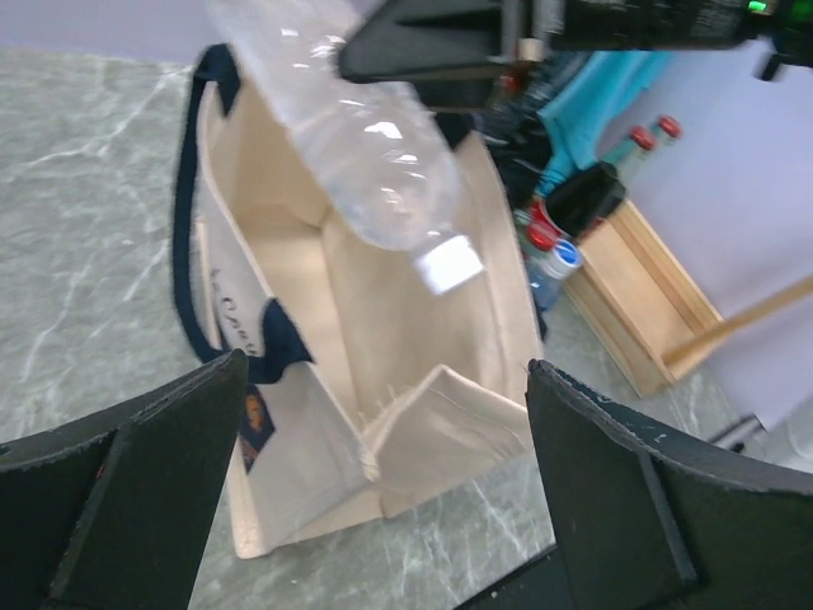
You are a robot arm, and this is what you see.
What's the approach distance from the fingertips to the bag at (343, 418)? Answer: Roughly 20 millimetres ahead of the tips.
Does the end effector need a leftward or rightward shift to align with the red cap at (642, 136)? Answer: It's right for the red cap at (642, 136).
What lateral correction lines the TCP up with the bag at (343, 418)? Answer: Close to 21 millimetres to the left.
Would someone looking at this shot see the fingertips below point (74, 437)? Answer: No.
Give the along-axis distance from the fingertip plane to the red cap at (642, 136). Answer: 330 millimetres or so.
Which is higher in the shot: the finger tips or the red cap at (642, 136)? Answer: The red cap at (642, 136) is higher in the shot.
